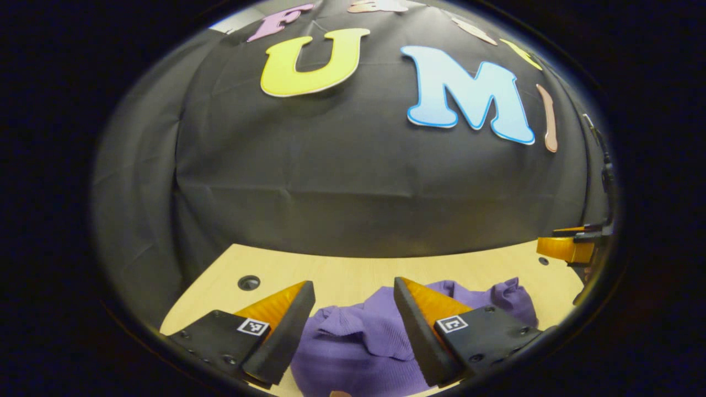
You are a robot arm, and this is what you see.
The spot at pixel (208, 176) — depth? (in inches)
19 inches
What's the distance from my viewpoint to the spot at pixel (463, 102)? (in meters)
0.30 meters
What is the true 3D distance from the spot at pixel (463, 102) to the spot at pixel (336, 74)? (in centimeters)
33 centimeters
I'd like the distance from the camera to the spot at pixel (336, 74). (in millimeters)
341 millimeters
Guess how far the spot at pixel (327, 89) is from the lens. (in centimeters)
35 centimeters
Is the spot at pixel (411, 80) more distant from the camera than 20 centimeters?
Yep
